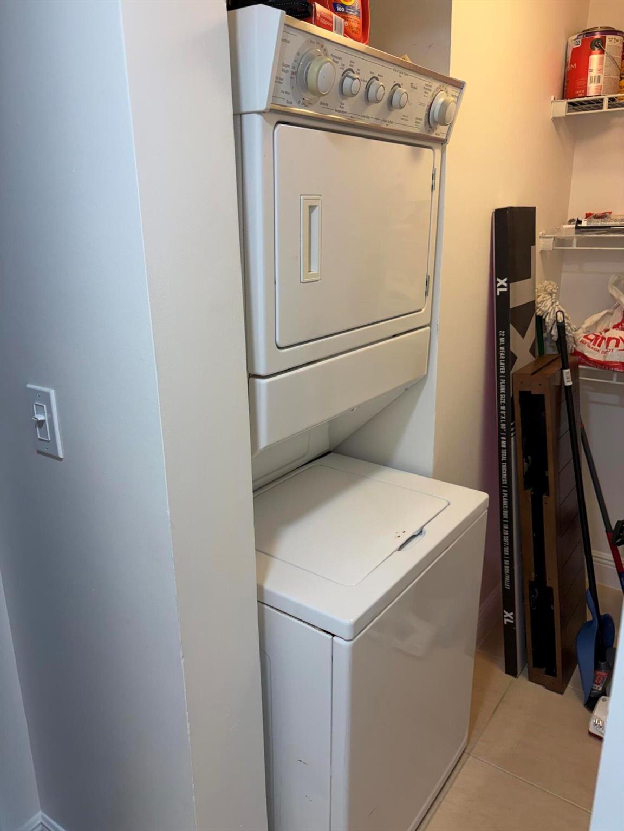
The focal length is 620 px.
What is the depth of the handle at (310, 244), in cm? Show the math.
Endpoints: (311, 196), (310, 282)
Physical span ≈ 14.8 cm
Span in pixels = sqrt((311 - 310)^2 + (282 - 196)^2) = 86 px
Distance from the camera = focal length * physical span / span in pixels = 620 * 14.8 / 86 = 106.7 cm
